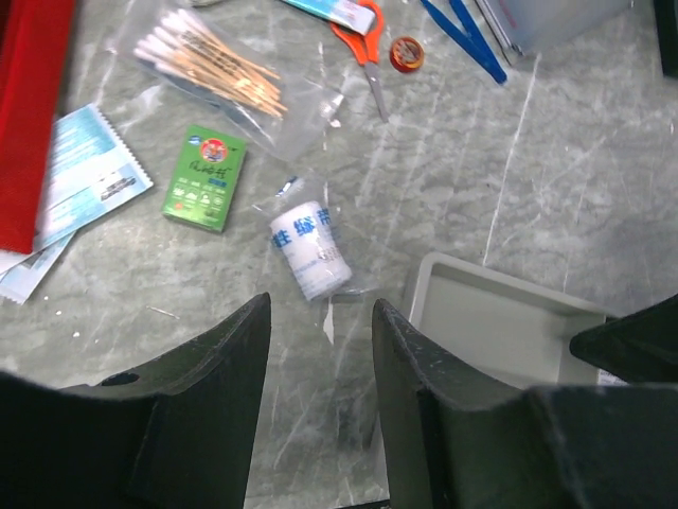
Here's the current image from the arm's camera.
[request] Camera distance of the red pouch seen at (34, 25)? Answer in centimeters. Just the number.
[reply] 22.2
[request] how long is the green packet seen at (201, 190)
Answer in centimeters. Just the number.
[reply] 5.8
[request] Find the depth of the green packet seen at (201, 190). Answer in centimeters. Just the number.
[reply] 24.5
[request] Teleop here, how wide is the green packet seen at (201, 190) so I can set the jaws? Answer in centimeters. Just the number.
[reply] 3.5
